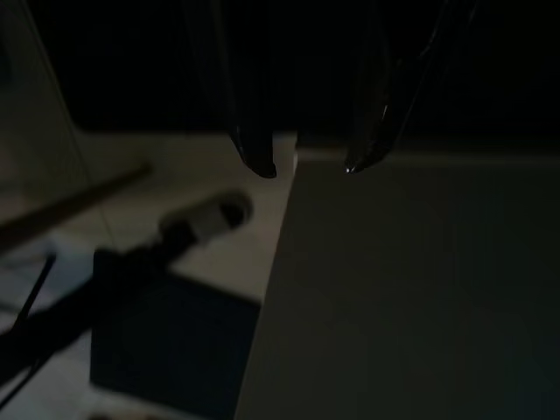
The distance from the camera to the spot at (192, 228) comes out to 68.0 centimetres.
In the real scene, the spot at (31, 265) and the spot at (197, 233) are separated by 39.6 centimetres, point to point.
The distance between the lens and the spot at (105, 248) is 71.4 centimetres.
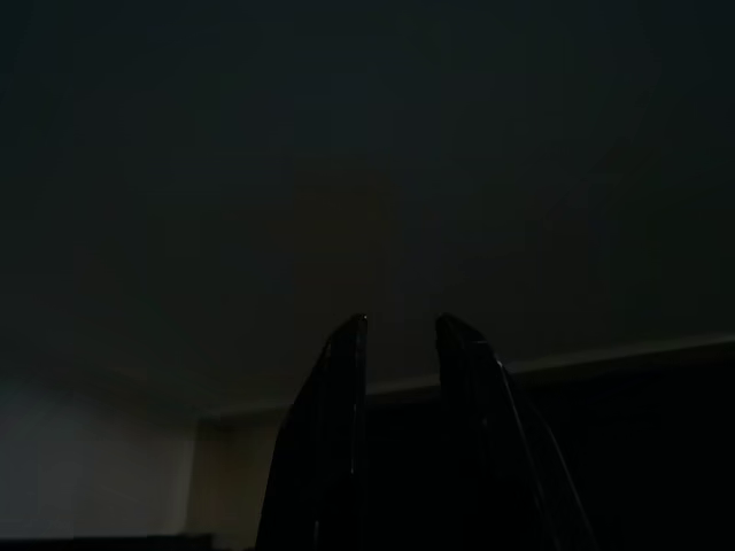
The distance from the camera to the spot at (368, 131) comes out to 29.1 centimetres.
In the real scene, the spot at (525, 442) and the spot at (146, 501) are separated by 86.5 centimetres, point to point.
The distance between the lens and the spot at (353, 426) is 7.6 centimetres.
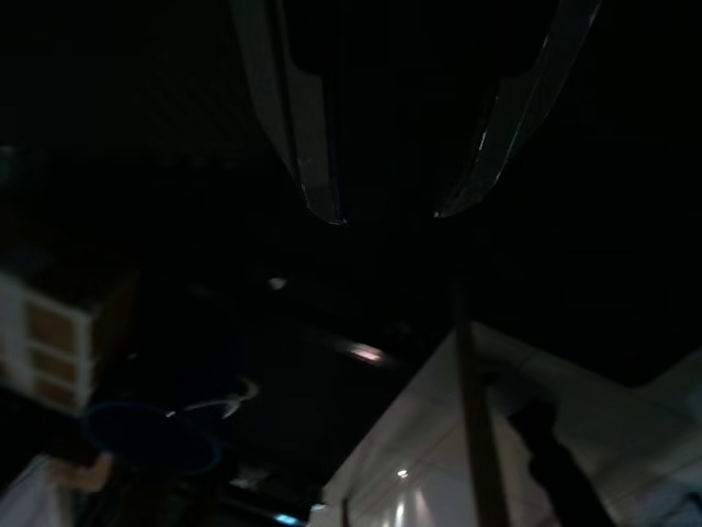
The distance from the camera to the spot at (38, 100) comes out to 14.7 centimetres.
In the real scene, the spot at (105, 24) and the spot at (213, 64) are separated by 3.2 centimetres, point to point.
The distance between the lens and the spot at (213, 64) is 12.1 centimetres.
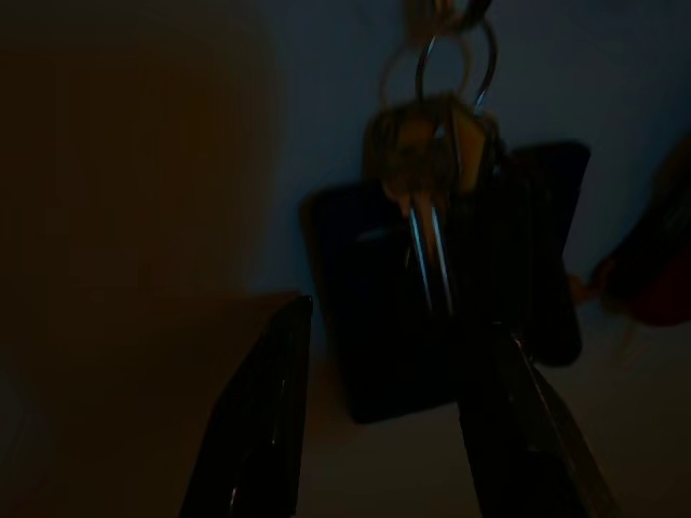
The distance from the camera to the spot at (544, 121) comes out to 9.9 centimetres.
In the real scene, the spot at (278, 171) and the spot at (477, 164) are separated by 4.0 centimetres, point to point.
The distance between the lens and the spot at (608, 157) is 10.9 centimetres.
